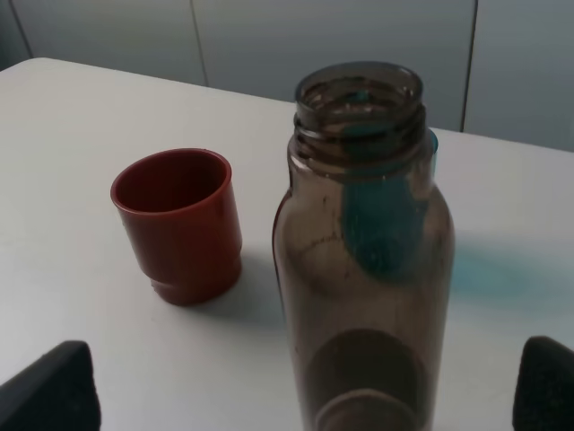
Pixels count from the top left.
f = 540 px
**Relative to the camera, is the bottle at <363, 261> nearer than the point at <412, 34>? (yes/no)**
yes

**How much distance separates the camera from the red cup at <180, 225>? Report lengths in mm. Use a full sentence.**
The estimated depth of the red cup at <180, 225> from the camera is 336 mm.

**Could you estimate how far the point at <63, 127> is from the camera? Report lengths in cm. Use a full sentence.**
The distance between the lens and the point at <63, 127> is 64.5 cm.

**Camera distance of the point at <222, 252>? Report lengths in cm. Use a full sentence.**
The depth of the point at <222, 252> is 37.5 cm.

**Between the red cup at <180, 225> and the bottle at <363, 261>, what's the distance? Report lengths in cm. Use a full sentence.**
The straight-line distance between the red cup at <180, 225> and the bottle at <363, 261> is 18.4 cm.

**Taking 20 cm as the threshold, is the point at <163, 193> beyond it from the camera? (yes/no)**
yes

